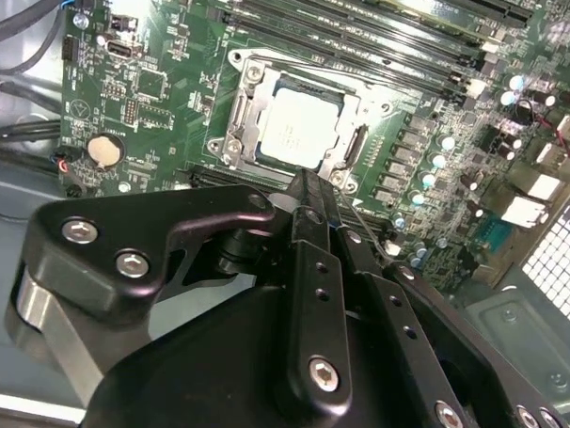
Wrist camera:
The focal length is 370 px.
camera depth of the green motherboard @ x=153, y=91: 0.226 meters
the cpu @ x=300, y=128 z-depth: 0.228 meters
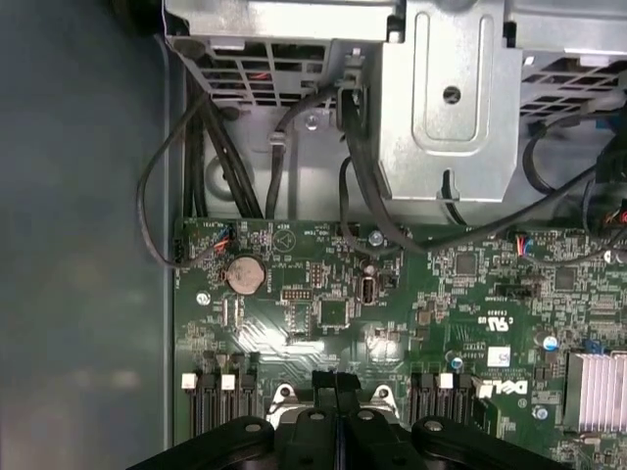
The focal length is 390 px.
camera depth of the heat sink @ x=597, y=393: 0.217 meters
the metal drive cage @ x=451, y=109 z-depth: 0.131 meters
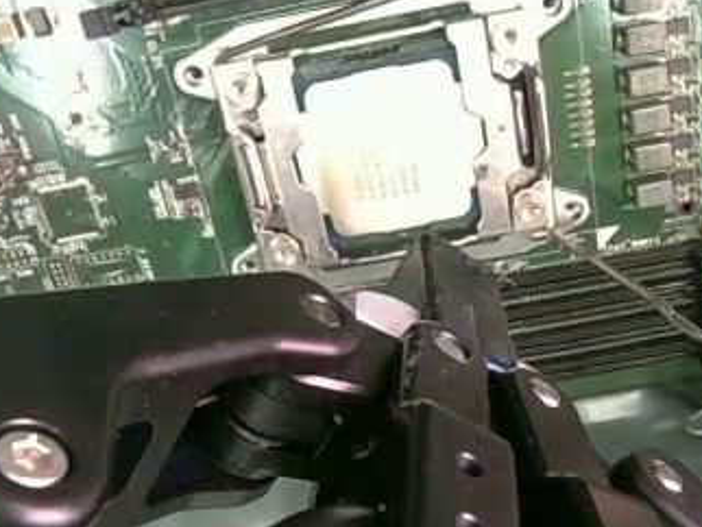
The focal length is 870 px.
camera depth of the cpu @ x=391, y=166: 0.235 meters
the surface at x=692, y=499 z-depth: 0.110 meters
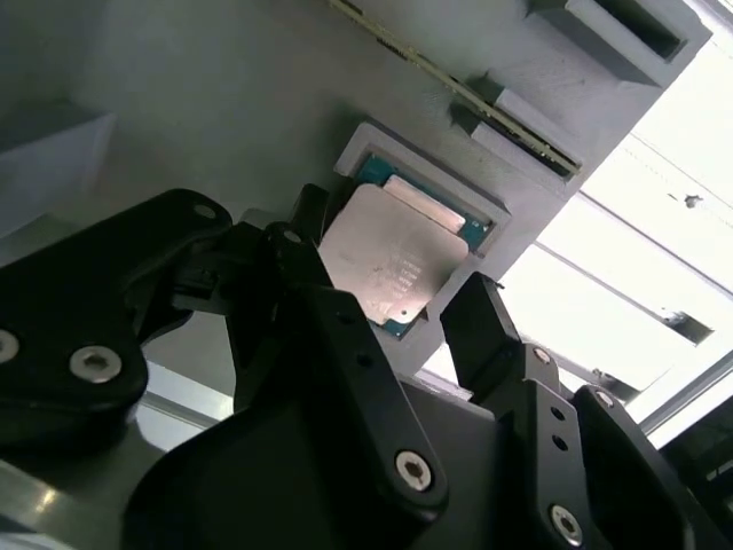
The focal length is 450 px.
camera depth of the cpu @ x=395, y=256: 0.149 meters
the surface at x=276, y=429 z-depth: 0.069 meters
